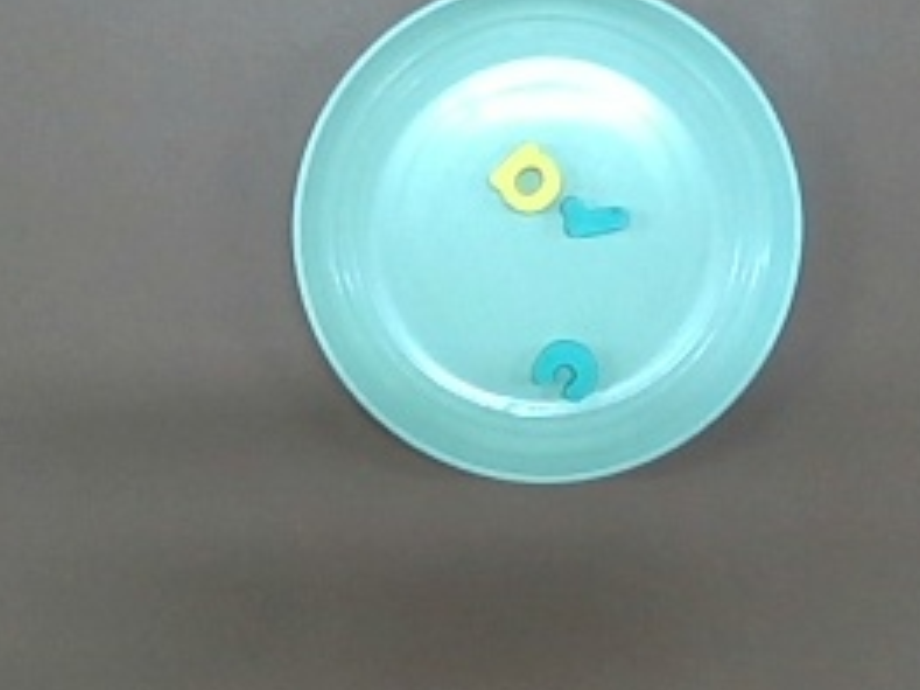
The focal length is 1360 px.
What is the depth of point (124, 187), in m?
0.548
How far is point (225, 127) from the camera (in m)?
0.547
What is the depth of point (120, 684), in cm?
56.8
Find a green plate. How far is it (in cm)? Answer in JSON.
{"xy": [550, 197], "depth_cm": 54.1}
